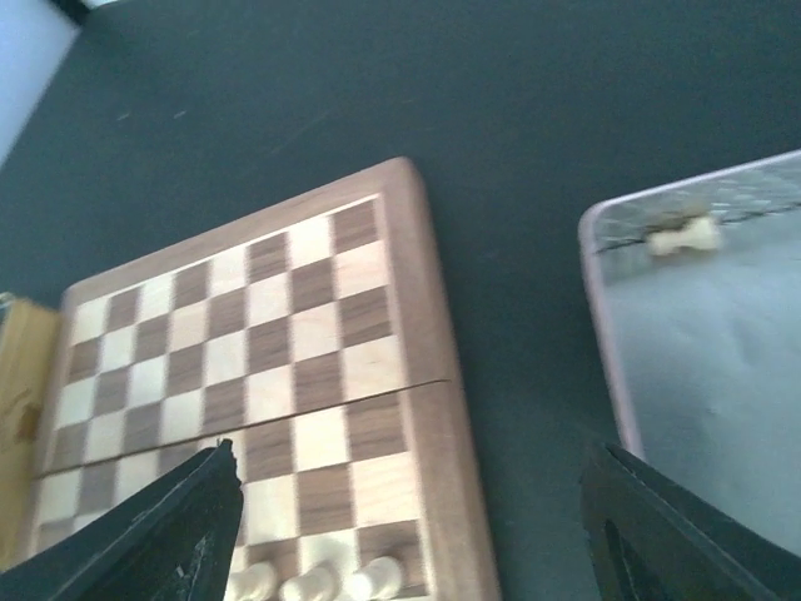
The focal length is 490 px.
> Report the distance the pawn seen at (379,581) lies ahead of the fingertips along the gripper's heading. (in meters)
0.053
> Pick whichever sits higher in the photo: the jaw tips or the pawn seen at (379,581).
the jaw tips
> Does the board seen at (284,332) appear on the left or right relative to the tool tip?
left
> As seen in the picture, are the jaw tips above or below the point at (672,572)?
above
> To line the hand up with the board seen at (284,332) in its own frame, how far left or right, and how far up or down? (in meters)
left: 0.069; down: 0.066
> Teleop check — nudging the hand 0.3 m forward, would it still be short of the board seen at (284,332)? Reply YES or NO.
NO
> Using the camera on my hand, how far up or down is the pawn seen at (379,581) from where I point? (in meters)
down: 0.111
